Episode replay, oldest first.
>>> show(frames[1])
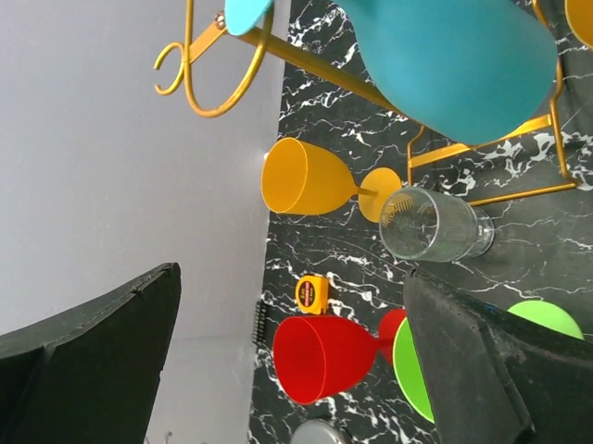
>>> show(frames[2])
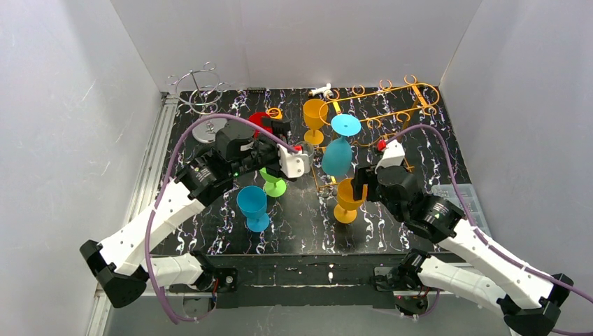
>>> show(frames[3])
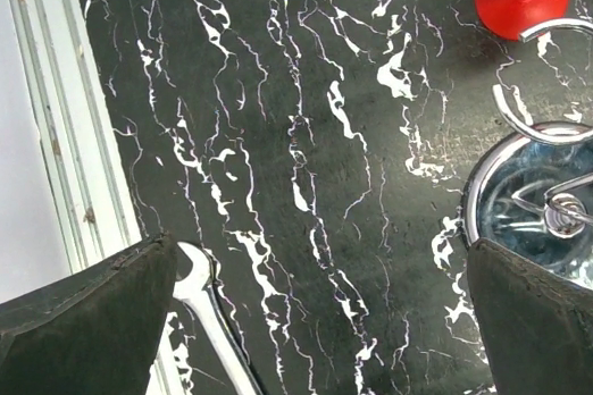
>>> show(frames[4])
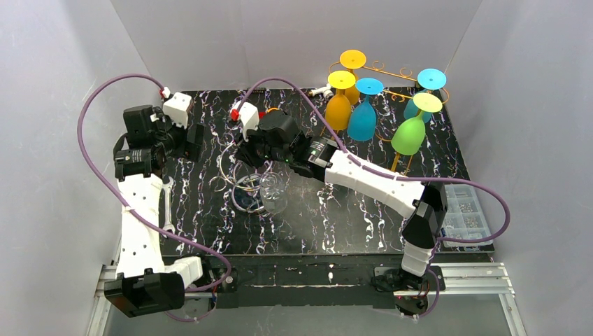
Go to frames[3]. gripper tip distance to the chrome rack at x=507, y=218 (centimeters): 28.8
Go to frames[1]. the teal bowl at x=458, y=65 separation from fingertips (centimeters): 14.2
